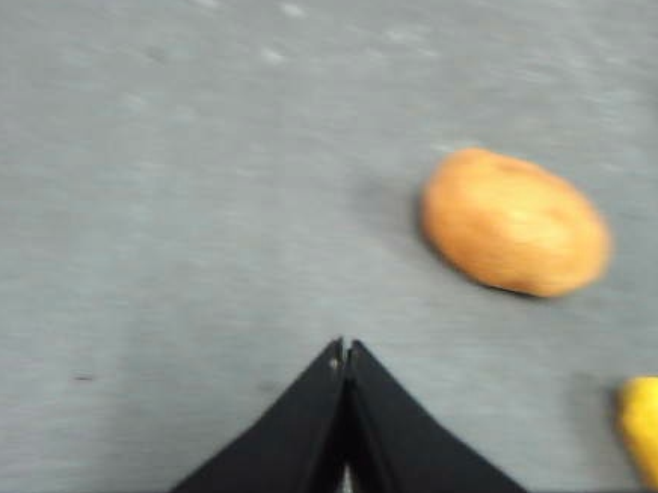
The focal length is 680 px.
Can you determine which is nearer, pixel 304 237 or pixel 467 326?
pixel 467 326

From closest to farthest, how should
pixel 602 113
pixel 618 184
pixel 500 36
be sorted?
1. pixel 618 184
2. pixel 602 113
3. pixel 500 36

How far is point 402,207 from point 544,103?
16.8cm

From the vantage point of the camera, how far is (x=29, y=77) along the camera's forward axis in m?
0.40

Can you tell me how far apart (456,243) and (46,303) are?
18.7 cm

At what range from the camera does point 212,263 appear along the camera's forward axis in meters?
0.33

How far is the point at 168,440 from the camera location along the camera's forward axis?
0.863 feet

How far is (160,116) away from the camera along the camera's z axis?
0.40 m

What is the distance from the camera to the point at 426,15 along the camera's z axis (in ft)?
1.77

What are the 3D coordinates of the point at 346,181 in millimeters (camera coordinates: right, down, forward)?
(10, -37, 385)

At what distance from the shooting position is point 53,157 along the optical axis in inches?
14.12

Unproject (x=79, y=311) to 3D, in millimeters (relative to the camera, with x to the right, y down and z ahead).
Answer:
(-106, 28, 297)

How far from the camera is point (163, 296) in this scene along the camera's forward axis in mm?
309

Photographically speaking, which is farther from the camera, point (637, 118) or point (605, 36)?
point (605, 36)

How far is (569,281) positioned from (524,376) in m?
0.05

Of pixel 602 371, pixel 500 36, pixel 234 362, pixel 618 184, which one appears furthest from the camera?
pixel 500 36

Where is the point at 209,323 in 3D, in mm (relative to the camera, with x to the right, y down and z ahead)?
(-53, 34, 303)

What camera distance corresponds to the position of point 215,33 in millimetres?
469

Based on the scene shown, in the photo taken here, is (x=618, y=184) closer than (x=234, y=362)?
No

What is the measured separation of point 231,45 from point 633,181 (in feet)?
0.91

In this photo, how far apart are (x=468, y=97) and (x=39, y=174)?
0.908 ft

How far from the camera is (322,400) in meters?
0.11

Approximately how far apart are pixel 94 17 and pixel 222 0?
93mm
